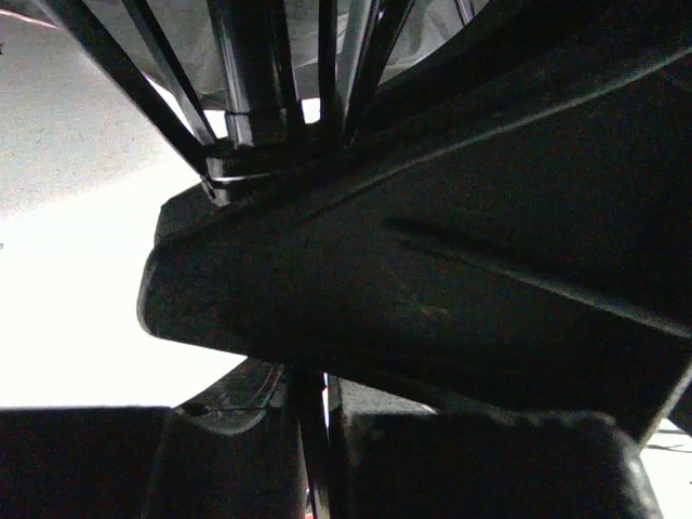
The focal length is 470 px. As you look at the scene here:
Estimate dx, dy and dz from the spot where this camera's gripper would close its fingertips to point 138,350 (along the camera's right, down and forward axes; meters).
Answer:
(-0.129, 0.042, 0.156)

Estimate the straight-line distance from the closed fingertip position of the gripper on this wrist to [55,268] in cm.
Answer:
22.4

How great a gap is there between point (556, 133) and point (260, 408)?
0.060 metres

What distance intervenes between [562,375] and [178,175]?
340 mm

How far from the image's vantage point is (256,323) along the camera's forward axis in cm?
6.9

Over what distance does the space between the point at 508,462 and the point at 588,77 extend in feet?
0.160

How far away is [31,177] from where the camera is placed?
0.296 meters

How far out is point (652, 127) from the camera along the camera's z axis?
6.7 centimetres

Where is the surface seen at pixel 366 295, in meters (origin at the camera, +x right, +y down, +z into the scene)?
(0.003, 0.005, 0.070)

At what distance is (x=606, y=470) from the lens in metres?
0.031

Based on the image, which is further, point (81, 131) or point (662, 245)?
point (81, 131)

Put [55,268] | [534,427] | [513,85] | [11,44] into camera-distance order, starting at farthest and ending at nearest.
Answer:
[11,44] → [55,268] → [513,85] → [534,427]

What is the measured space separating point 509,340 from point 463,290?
0.041 ft

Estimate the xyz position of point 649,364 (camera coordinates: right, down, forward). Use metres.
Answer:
(0.048, 0.017, 0.075)

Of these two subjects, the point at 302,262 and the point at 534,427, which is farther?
the point at 302,262

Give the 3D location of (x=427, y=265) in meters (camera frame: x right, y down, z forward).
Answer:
(0.012, 0.001, 0.070)

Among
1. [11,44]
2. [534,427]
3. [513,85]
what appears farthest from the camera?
[11,44]

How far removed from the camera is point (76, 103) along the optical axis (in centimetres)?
32.9

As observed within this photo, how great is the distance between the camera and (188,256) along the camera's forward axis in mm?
63

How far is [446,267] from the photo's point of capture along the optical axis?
0.230 feet

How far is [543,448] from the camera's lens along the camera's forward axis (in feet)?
0.104

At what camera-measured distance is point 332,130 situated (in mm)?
75

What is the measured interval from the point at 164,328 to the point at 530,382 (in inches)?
2.33

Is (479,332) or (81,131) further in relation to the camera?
(81,131)

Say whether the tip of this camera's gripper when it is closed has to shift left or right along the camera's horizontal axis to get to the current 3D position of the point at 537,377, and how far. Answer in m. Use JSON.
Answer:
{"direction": "right", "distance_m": 0.040}

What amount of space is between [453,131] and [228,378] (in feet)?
0.202

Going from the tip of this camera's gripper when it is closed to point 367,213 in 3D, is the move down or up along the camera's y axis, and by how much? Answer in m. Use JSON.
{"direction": "up", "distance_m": 0.025}
